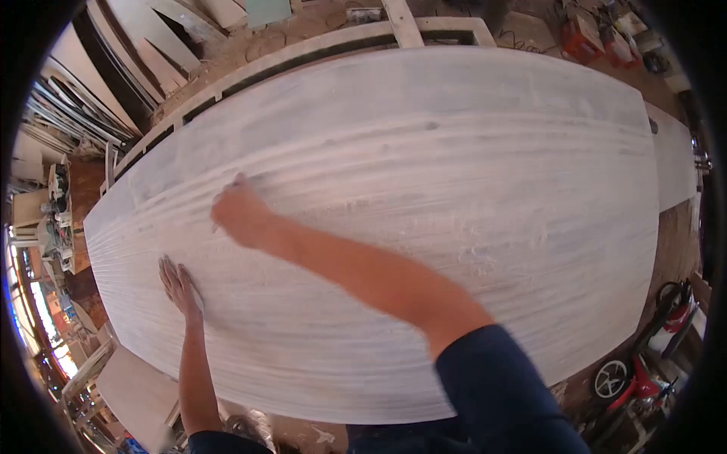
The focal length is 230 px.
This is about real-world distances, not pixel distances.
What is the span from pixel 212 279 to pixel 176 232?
0.14 m

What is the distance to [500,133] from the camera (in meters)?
0.27

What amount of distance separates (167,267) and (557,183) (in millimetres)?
772

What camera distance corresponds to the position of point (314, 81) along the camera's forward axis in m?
0.29

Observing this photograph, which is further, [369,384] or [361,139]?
[369,384]

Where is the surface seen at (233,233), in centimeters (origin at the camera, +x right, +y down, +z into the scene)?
(-17.1, 0.7, 27.2)

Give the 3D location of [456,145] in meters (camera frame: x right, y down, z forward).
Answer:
(0.126, -0.112, 0.286)

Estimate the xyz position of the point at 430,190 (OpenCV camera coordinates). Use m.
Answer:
(0.091, -0.051, 0.303)

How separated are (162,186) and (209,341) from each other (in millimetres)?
372

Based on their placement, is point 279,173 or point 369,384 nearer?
point 279,173

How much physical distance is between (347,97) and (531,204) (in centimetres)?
31.3

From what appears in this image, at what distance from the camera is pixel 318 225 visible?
0.33 metres

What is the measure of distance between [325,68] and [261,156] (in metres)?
0.17

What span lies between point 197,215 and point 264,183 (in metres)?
0.17

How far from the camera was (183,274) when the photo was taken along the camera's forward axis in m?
0.38

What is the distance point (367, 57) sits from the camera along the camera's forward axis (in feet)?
0.92

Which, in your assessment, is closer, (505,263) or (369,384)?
(505,263)

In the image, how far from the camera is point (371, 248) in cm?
26.4

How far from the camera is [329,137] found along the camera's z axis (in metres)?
0.31

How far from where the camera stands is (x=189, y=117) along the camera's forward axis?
1.301ft

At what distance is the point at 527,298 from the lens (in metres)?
0.30
